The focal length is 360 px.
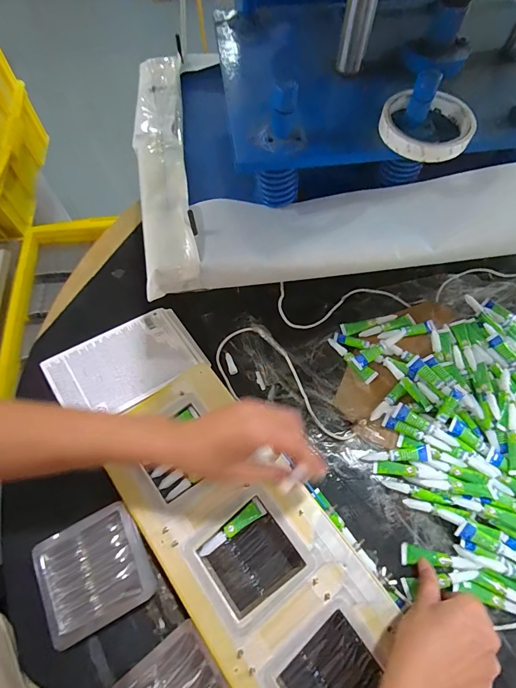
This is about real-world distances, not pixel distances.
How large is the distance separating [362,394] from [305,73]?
38.6cm

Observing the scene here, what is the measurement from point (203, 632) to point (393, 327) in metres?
0.43

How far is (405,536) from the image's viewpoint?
0.43 m

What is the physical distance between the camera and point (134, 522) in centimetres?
40.9

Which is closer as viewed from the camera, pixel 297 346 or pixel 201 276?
pixel 201 276

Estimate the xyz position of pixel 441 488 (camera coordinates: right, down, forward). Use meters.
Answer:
(0.217, 0.170, 0.430)

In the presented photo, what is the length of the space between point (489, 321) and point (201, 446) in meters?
0.45

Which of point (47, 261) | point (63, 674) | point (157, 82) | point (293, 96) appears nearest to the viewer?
point (293, 96)

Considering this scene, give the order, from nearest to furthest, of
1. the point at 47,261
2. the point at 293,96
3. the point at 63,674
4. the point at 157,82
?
the point at 293,96 < the point at 63,674 < the point at 157,82 < the point at 47,261

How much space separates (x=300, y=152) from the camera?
0.36m

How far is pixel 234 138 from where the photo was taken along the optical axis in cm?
37.7

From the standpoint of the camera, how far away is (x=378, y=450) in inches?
18.13

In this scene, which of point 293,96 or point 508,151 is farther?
point 508,151

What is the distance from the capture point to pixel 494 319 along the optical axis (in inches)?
20.80

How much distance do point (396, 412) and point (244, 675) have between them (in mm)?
317

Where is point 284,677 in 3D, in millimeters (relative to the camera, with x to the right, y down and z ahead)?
(25, 321, 351)

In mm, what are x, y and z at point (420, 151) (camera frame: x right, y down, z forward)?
(155, -183, 348)

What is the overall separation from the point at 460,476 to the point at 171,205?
0.47 meters

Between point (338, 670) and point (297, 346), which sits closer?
point (338, 670)

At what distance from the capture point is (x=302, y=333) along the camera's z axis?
0.53 m

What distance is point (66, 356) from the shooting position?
0.47m

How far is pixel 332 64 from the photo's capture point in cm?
41.2

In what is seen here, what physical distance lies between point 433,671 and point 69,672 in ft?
1.17
